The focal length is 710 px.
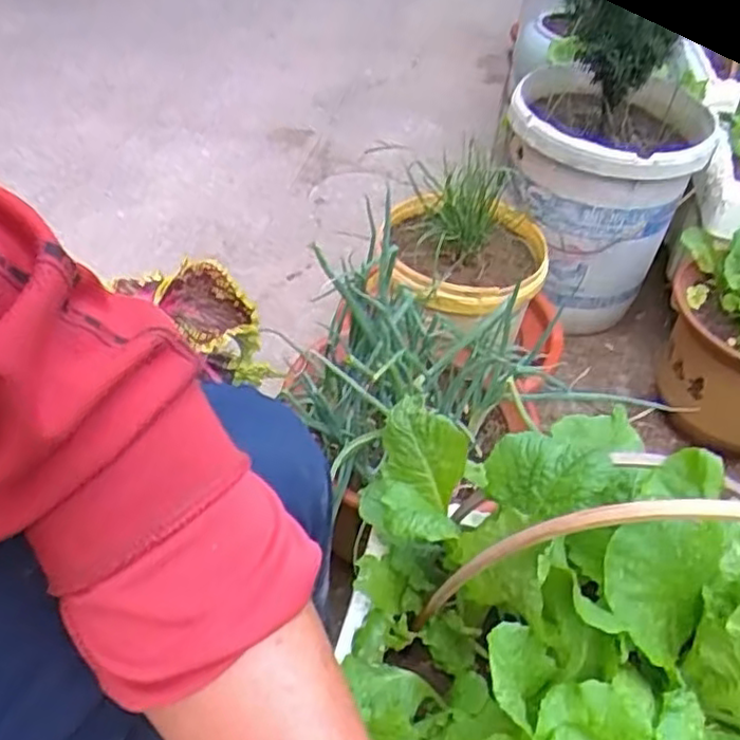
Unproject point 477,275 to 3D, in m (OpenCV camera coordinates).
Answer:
(0.145, -0.128, 0.965)

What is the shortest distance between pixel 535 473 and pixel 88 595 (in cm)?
29.3

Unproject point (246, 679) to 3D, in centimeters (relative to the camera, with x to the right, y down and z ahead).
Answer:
(-4.3, 10.9, 25.2)

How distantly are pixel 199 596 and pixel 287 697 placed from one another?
48 millimetres

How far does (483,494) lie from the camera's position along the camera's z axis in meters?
0.492

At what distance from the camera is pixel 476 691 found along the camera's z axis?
0.402 meters

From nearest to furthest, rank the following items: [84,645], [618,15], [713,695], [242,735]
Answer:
[242,735]
[84,645]
[713,695]
[618,15]

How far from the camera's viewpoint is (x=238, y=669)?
0.252 m

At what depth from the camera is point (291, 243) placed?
1.291m

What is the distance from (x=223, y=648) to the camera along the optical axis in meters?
0.251

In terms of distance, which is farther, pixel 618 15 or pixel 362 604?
pixel 618 15

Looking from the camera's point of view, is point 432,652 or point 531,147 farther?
point 531,147

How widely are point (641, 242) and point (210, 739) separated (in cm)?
102.6

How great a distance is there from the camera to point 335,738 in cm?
25.6

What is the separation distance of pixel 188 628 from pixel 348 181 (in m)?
1.275

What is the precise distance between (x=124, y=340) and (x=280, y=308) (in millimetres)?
979

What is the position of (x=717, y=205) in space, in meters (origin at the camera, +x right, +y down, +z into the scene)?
(0.520, -0.246, 1.068)

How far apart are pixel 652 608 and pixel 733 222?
33.77 inches

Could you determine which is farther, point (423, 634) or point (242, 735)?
point (423, 634)

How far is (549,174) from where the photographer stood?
101.4 centimetres

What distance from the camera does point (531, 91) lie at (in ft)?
3.899

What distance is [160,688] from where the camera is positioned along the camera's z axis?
25.7 centimetres

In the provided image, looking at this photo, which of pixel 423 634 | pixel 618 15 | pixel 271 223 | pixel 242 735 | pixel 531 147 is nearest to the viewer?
pixel 242 735
